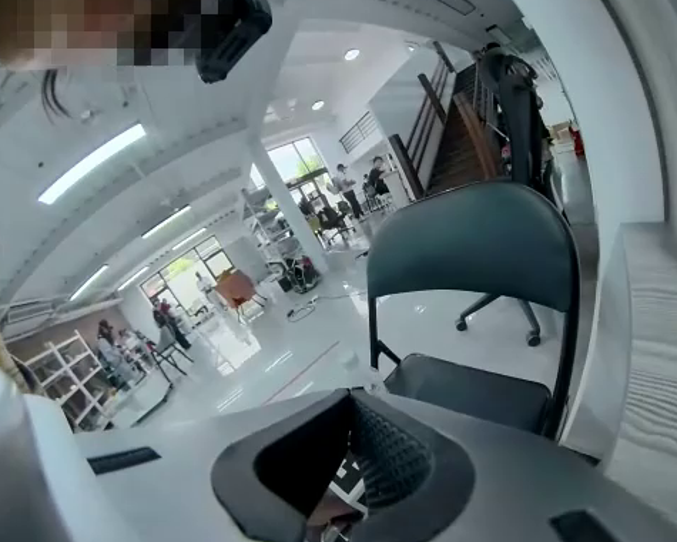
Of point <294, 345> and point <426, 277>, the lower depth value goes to point <426, 277>.
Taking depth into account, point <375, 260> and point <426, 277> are 13.9 centimetres apart.
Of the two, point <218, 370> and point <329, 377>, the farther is point <218, 370>.
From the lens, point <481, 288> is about 30.8 centimetres away.
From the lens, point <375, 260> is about 50.0 centimetres away.
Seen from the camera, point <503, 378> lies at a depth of 35.6 centimetres.
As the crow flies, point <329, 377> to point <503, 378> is 114.8 centimetres.
